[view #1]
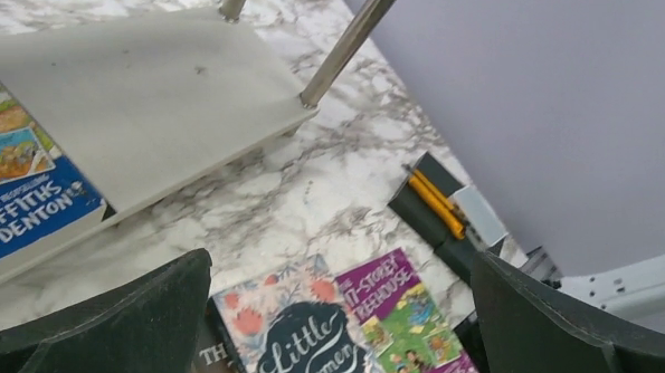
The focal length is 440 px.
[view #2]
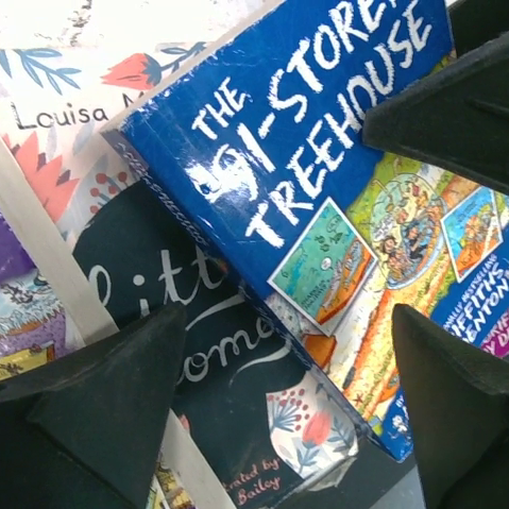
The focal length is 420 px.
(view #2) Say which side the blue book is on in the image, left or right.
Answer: Right.
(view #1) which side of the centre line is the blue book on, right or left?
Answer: Left.
